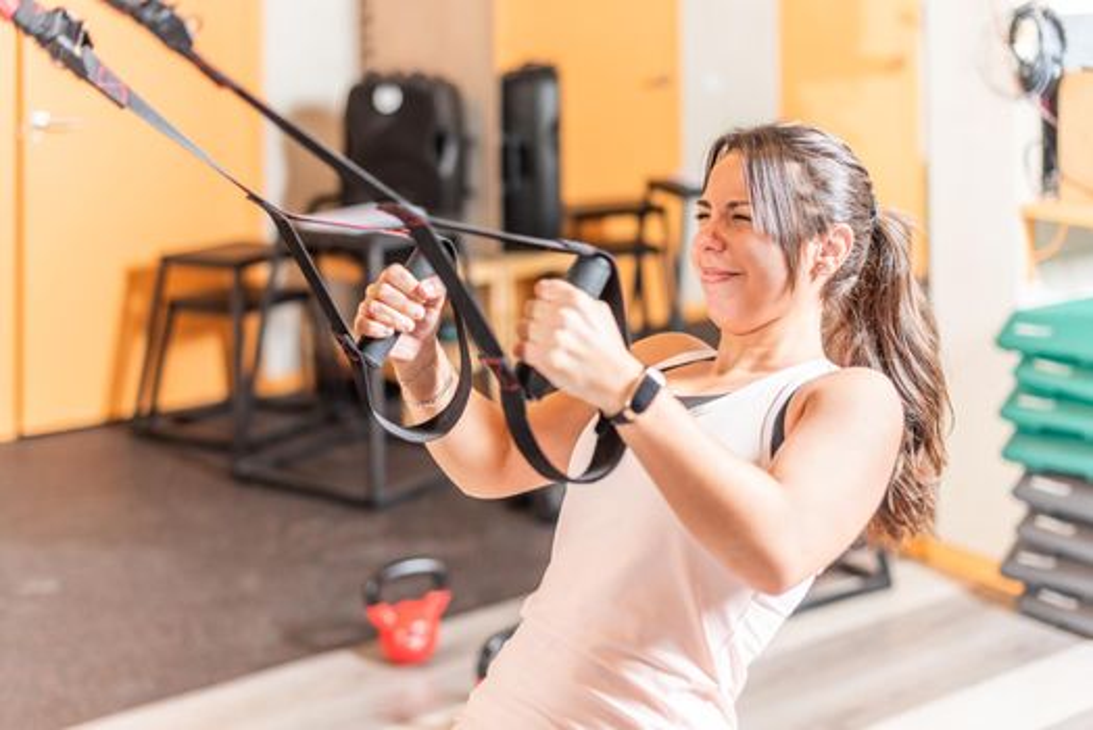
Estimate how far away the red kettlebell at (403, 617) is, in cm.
290.4
